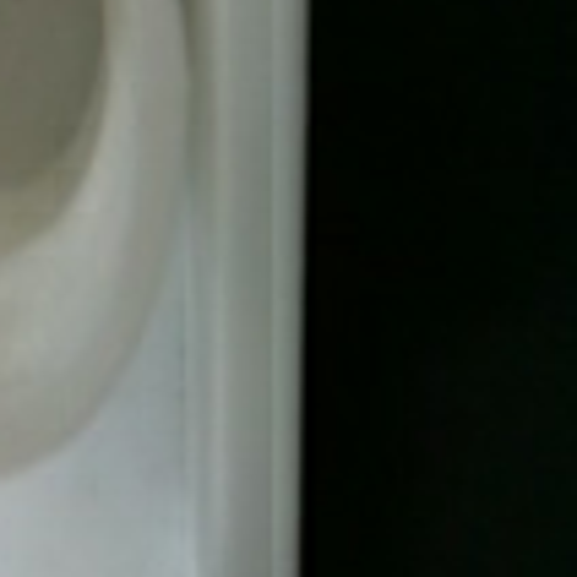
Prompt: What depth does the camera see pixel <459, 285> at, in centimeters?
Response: Roughly 13.1 centimeters.

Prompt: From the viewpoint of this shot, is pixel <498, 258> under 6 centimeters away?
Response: No.

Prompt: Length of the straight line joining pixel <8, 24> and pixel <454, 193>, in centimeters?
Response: Roughly 6.5 centimeters.

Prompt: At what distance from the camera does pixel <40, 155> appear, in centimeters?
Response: Roughly 12.1 centimeters.

